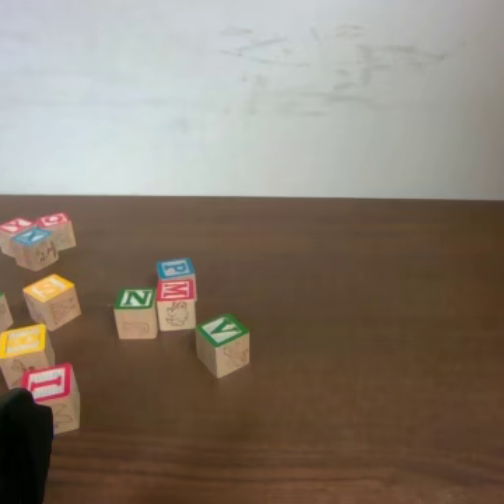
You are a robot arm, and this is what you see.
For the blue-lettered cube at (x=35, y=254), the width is 1.6 in.
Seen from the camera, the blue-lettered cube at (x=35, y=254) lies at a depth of 17.7 in.
